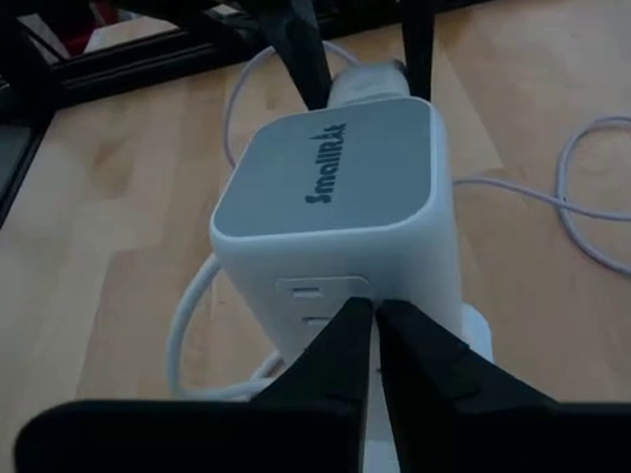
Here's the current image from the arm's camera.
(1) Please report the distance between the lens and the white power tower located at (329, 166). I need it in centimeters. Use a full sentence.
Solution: The distance from the camera to the white power tower located at (329, 166) is 10.9 cm.
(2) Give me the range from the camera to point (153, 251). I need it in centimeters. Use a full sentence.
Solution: The camera is separated from point (153, 251) by 32.1 cm.
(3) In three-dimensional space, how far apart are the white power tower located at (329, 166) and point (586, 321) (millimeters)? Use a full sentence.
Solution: The straight-line distance between the white power tower located at (329, 166) and point (586, 321) is 191 mm.
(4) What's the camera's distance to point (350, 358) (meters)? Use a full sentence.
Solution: The camera sees point (350, 358) at a depth of 0.068 m.
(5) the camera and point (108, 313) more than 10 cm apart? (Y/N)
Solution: Y
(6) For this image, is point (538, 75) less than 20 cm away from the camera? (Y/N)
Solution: N
